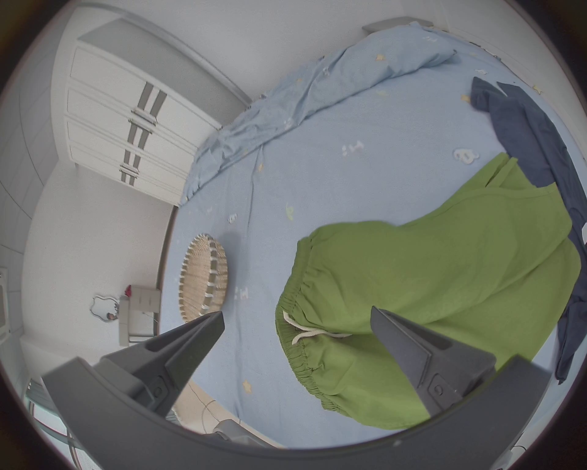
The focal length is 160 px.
If I'm looking through this camera, how far away is point column 251, row 264? Answer in a sentence.

Its depth is about 38.3cm.

Tell me by how much point column 166, row 251 is farther from the camera than point column 353, row 111. Tell me briefly.

Roughly 223.7cm.

Please tell me the depth of point column 400, row 325 as seen from the camera. Tell me briefly.

Close to 6.1cm.

